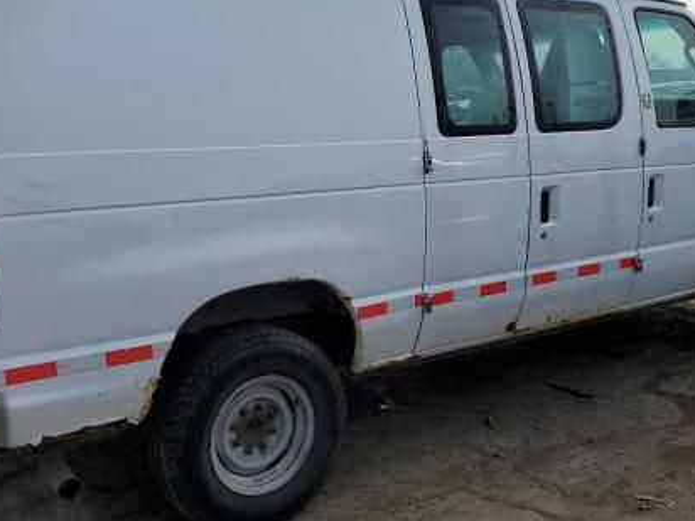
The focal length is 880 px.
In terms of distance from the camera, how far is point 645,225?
16.1 ft

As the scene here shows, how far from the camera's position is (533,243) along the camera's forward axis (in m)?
4.37

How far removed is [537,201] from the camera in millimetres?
4329

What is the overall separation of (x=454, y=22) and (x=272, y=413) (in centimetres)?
197

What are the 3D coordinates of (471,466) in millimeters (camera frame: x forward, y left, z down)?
(4287, -601, 999)

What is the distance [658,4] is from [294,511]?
354cm

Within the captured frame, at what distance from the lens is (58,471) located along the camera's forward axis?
10.8 ft

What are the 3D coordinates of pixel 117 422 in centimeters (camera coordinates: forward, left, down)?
(329, 86, 61)

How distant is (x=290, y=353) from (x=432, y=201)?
95cm

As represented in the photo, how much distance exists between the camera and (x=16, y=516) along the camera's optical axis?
384 cm

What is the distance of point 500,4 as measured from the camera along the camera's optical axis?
4.27 m

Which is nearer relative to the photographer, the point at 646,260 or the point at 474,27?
the point at 474,27

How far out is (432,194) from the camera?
3.91 m

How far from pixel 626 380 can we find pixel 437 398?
1.22m

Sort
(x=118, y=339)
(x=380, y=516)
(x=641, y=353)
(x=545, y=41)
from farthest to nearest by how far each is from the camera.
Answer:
1. (x=641, y=353)
2. (x=545, y=41)
3. (x=380, y=516)
4. (x=118, y=339)

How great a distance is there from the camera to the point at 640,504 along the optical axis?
152 inches

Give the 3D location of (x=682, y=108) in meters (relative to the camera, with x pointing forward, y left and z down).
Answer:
(5.09, -1.92, -0.87)

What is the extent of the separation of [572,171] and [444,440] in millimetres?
1535

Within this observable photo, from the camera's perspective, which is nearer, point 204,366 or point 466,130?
point 204,366

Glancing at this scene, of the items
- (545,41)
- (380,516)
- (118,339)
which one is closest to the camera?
(118,339)

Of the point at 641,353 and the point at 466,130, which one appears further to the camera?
the point at 641,353

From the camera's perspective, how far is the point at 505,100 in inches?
166

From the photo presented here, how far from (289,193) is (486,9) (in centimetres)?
150
